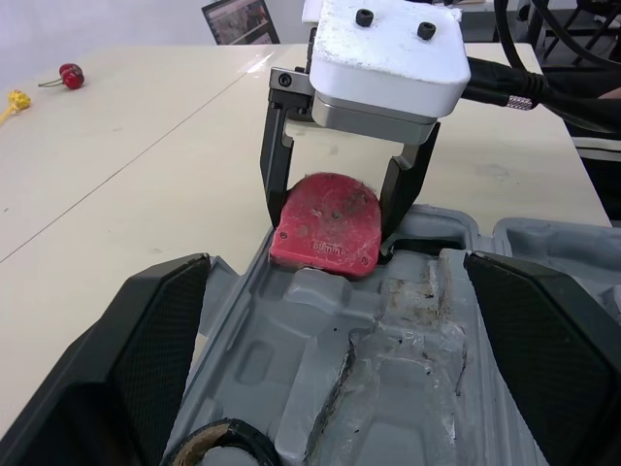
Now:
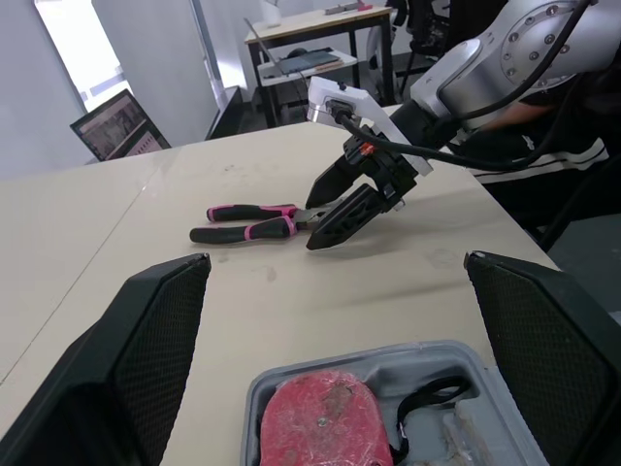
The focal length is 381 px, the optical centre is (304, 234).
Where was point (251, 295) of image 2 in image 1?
[312, 159]
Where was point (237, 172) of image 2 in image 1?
hidden
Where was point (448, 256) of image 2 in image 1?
[499, 171]
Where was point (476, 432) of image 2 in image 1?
[449, 271]
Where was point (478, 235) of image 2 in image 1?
[533, 162]
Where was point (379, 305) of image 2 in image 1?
hidden
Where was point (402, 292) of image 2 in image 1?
[438, 184]
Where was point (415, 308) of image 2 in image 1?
[445, 196]
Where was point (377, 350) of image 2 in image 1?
hidden
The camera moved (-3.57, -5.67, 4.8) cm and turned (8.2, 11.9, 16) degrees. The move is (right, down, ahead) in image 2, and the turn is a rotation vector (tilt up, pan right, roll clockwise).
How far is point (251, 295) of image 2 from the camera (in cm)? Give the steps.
Same point in image 1: (312, 159)
Lens distortion: small
With the camera's turn undone = (312, 159) rotated by (-8.2, -11.9, -16) degrees = (220, 225)
Disparity in y = 225 - 295 = -70 px
Pixels from centre = 225 - 234 = -9 px
Depth = (focal length * move down - pixels from centre * move ahead) / disparity = (381 * (-5.67) - (-9) * 4.8) / (-70) = (-2160.27 - (-43.2)) / (-70) = -2117.07 / (-70) = 30.2 cm
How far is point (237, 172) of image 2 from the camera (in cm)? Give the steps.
Same point in image 1: hidden, so can't triangulate
Estimated depth: about 51.3 cm
